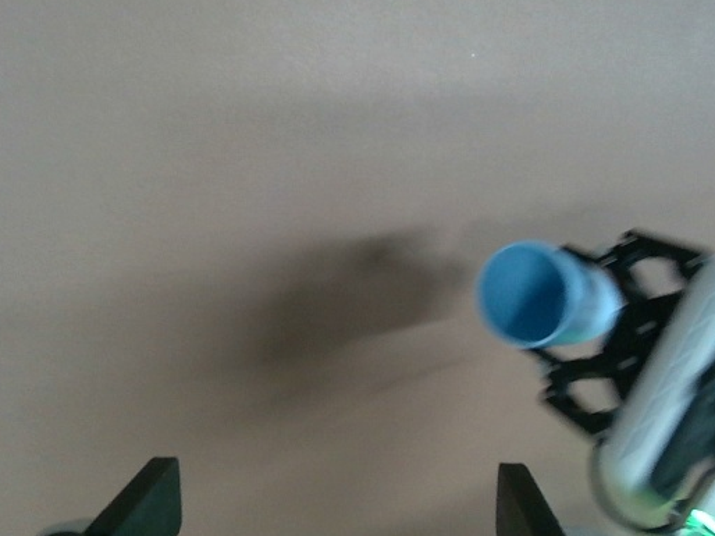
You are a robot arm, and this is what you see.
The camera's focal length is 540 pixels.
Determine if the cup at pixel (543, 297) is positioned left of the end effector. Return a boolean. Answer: False
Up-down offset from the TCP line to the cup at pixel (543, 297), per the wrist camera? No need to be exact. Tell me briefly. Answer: That's 4 cm up, gripper frame.
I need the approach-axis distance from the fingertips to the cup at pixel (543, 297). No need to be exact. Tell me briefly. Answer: 19 cm more.
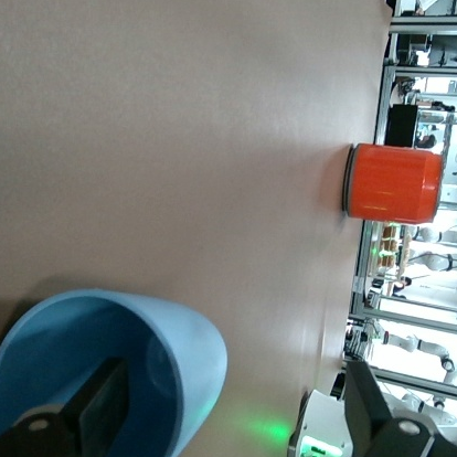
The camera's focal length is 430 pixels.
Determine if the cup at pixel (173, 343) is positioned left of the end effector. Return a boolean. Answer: True
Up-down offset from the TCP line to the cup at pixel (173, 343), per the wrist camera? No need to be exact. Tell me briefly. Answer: That's 2 cm up, gripper frame.
